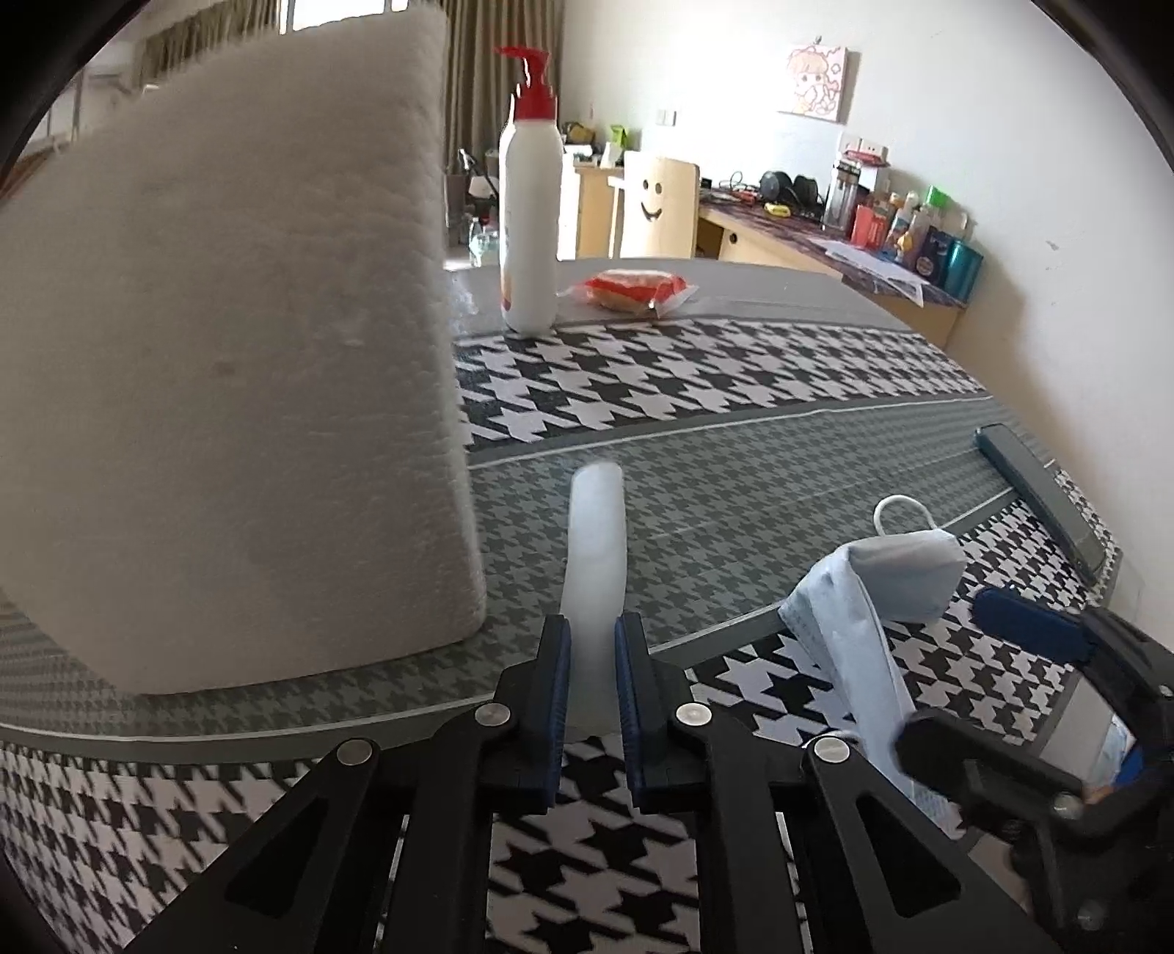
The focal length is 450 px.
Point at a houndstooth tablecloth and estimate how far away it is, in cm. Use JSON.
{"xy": [734, 382], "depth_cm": 26.4}
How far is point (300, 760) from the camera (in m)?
0.104
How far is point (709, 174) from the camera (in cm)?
145.2
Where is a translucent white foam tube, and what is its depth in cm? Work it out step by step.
Position in the image: (596, 547)
Edges: (560, 600), (623, 603)
Size in pixels = sqrt((623 - 560)**2 + (603 - 600)**2) = 63 px
Actual size ~ 2.0 cm
Depth = focal length * actual size / size in pixels = 450 * 2.0 / 63 = 14.3 cm
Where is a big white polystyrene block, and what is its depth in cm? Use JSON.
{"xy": [235, 382], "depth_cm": 5.3}
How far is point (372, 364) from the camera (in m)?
0.063
